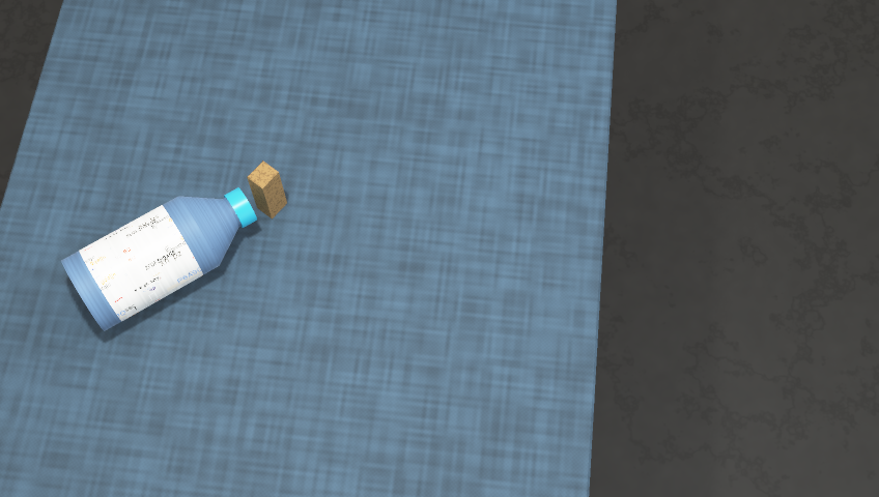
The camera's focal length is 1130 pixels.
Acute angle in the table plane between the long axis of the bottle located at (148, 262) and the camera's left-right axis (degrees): 33 degrees
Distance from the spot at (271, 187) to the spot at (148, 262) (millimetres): 112 mm
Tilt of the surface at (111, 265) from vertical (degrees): 80 degrees
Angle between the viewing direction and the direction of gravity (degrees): 24 degrees
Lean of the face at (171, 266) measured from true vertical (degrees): 37 degrees
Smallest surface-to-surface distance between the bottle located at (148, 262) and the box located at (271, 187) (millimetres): 8 mm
